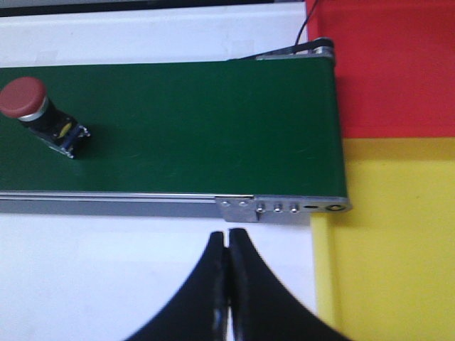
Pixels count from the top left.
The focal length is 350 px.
Q: The red button: how far in front of the fingers, along the direction the hand points? Tell me briefly.
A: The red button is 16.6 cm ahead.
Q: I need to line up with the red button. How far sideways? Tell me briefly.
A: Should be 15.6 cm to the left.
Q: For the red button, give the up-or-down offset from the gripper's boresight in the wrist image. Tell me briefly.
A: Moving 2.4 cm up aligns it.
